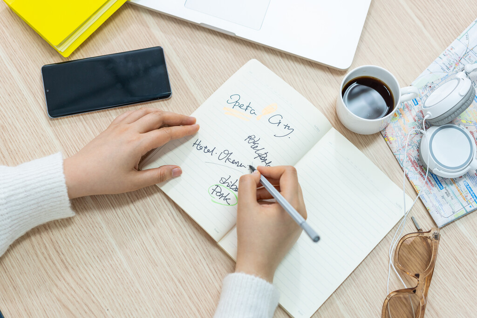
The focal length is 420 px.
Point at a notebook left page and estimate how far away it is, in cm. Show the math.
Location: (237, 144)
Endpoints: (177, 202), (294, 90)
Span in pixels = √((294 − 177)² + (202 − 90)²) = 162 px
True span ≈ 21.2 cm
Depth = focal length × true span ÷ span in pixels = 420 × 21.2 ÷ 162 = 55.0 cm
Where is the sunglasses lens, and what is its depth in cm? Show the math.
Location: (415, 254)
Endpoints: (407, 271), (423, 236)
Span in pixels = √((423 − 407)² + (271 − 236)²) = 38 px
True span ≈ 4.8 cm
Depth = focal length × true span ÷ span in pixels = 420 × 4.8 ÷ 38 = 53.1 cm
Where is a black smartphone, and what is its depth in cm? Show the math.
Location: (105, 81)
Endpoints: (45, 92), (166, 71)
Span in pixels = √((166 − 45)² + (92 − 71)²) = 123 px
True span ≈ 16.2 cm
Depth = focal length × true span ÷ span in pixels = 420 × 16.2 ÷ 123 = 55.3 cm
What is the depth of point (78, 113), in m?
0.55
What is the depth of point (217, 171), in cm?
54.1
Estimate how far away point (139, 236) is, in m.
0.53
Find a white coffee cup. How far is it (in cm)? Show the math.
Location: (377, 122)
Endpoints: (343, 123), (396, 80)
Span in pixels = √((396 − 343)² + (123 − 80)²) = 68 px
True span ≈ 8.4 cm
Depth = focal length × true span ÷ span in pixels = 420 × 8.4 ÷ 68 = 51.9 cm
